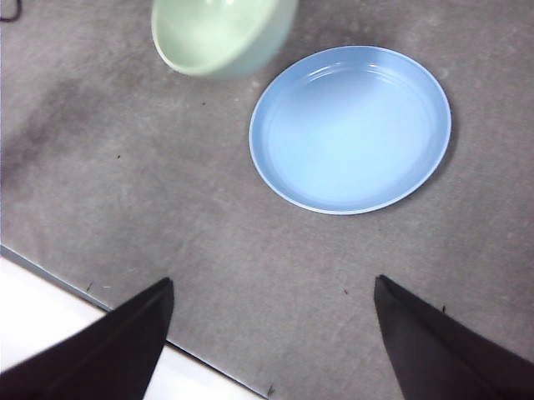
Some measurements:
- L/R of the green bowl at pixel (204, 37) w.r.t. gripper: Left
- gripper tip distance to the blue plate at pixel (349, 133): 12.0 inches
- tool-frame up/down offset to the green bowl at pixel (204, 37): Up by 3.4 inches
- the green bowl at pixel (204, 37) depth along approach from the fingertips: 12.7 inches
